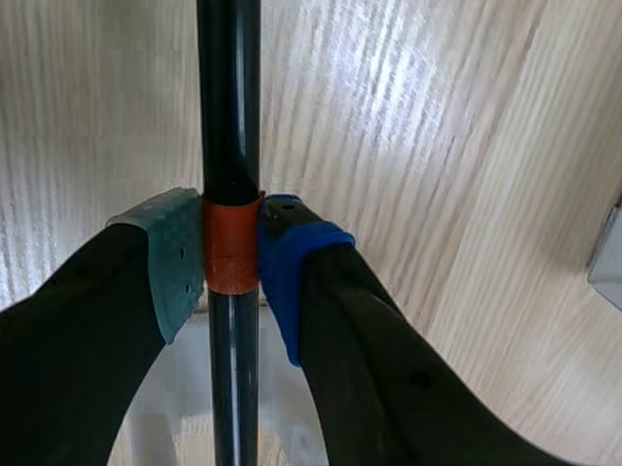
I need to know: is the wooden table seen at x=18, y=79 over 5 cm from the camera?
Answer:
Yes
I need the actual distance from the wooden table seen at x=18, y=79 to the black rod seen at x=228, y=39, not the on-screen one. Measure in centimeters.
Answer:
6.0
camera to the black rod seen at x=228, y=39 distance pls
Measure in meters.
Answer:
0.088
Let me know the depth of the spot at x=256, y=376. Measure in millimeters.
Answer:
124
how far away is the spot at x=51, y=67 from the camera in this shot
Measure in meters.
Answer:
0.116
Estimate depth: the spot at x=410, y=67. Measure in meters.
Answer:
0.148
